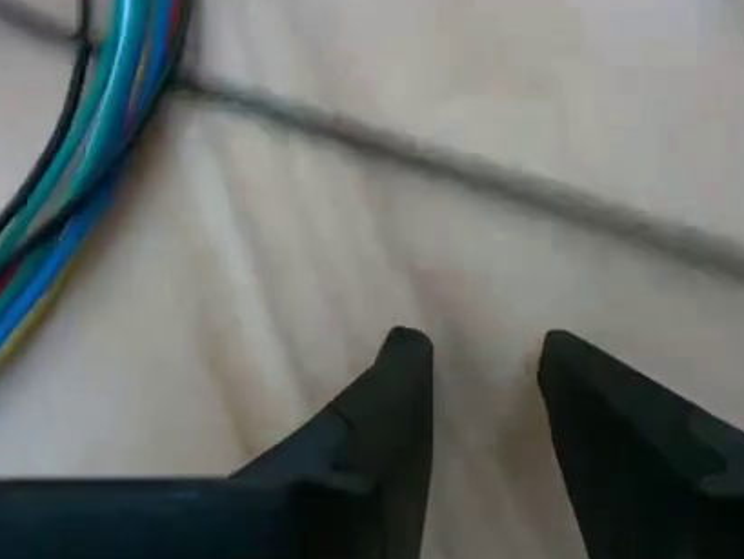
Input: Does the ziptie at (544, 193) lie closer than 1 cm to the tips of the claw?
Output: Nope
